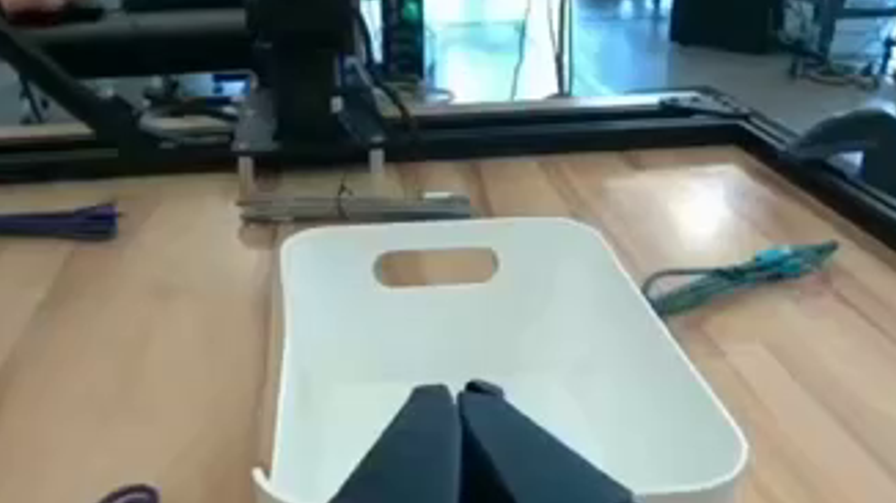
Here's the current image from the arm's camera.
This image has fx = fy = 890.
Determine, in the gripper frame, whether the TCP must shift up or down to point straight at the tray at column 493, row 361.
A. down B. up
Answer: A
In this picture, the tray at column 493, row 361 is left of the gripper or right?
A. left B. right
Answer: B
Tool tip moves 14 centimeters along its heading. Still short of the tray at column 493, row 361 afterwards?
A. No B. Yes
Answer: B
